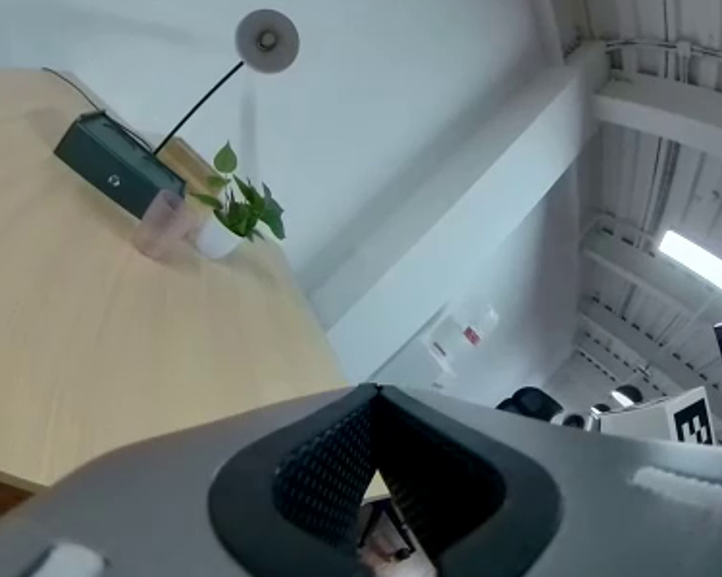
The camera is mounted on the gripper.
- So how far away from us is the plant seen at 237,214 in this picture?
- 58.0 centimeters.
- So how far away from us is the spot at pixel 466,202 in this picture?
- 122.0 centimeters.
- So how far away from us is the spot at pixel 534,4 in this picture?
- 93.7 centimeters.
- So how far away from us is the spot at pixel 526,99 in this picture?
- 119.6 centimeters.
